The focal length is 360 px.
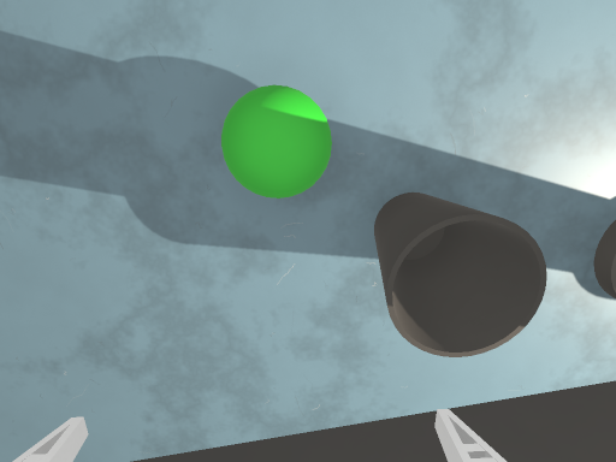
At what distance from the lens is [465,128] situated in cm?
25.2

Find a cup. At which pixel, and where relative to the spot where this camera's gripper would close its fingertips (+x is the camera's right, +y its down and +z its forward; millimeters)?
(456, 274), offset (110, -17, 154)

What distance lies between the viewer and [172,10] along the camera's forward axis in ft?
0.748

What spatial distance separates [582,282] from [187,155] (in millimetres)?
322

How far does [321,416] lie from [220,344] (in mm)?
117

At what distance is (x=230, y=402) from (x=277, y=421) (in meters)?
0.047

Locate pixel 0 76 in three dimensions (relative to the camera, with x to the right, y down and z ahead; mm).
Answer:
(-203, -102, 240)

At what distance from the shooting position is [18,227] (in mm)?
273

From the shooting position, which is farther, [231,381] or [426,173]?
[231,381]

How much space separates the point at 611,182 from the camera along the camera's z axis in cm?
26.5

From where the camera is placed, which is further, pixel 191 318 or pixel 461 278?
pixel 191 318

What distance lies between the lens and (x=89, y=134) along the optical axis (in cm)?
25.2

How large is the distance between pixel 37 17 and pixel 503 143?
318mm

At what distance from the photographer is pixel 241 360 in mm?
312

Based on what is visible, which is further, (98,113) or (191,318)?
(191,318)

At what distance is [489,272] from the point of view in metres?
0.217

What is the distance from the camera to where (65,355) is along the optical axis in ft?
1.015

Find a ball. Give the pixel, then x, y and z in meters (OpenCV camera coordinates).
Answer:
(276, 141), at (-0.017, -0.047, 0.189)

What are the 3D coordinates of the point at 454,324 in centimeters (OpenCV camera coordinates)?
(8.5, 5.4, 21.0)
